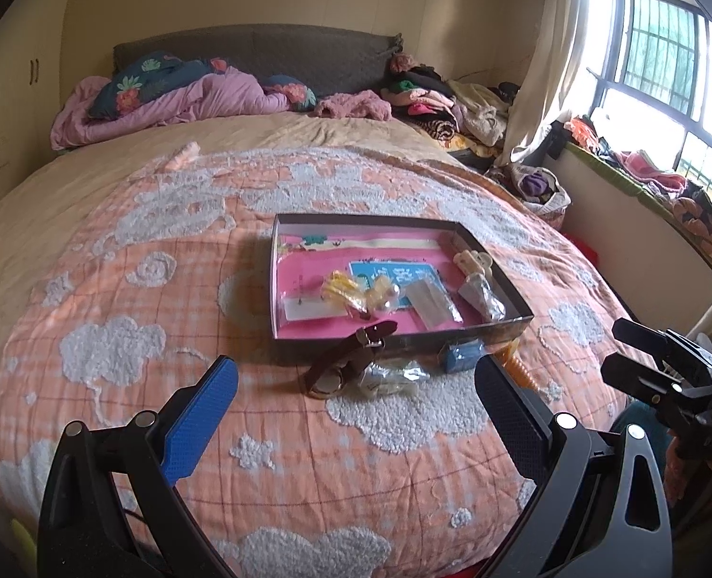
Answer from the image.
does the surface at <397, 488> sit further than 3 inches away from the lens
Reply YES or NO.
YES
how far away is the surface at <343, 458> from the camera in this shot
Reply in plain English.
Close to 8.2 inches.
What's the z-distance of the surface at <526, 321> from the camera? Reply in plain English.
12.1 inches from the camera.
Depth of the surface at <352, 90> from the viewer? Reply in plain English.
It's roughly 66.9 inches from the lens.
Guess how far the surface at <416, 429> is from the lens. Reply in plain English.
That's 9.3 inches.
